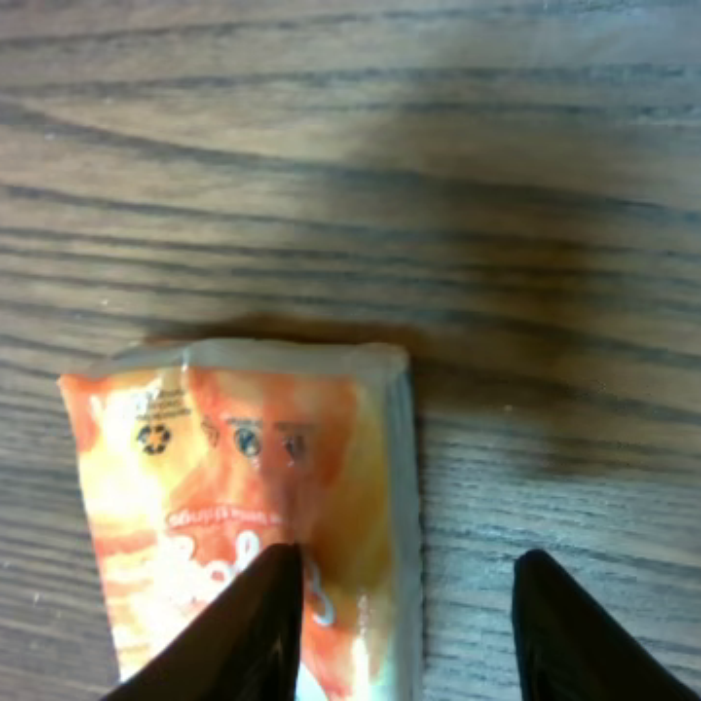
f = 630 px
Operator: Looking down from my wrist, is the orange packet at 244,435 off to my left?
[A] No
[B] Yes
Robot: B
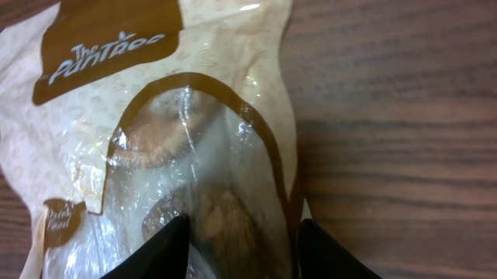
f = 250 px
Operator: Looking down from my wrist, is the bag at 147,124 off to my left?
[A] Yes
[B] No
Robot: A
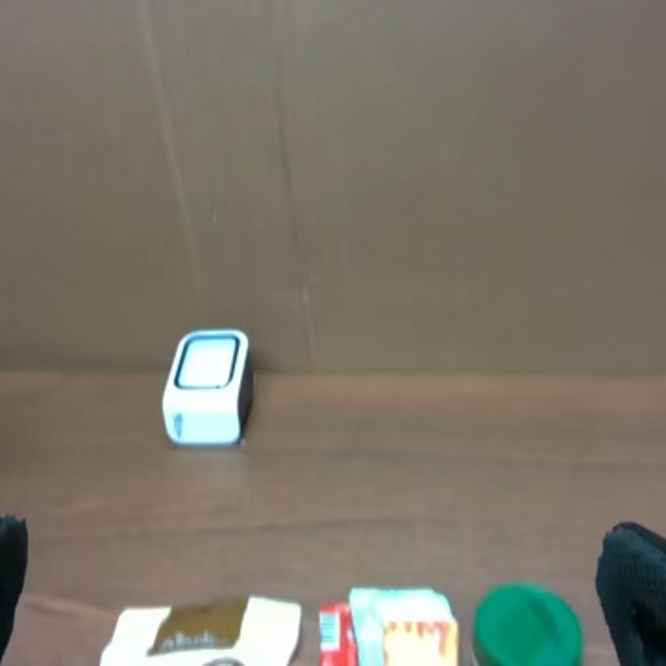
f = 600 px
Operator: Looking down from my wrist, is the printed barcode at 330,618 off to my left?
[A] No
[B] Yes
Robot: A
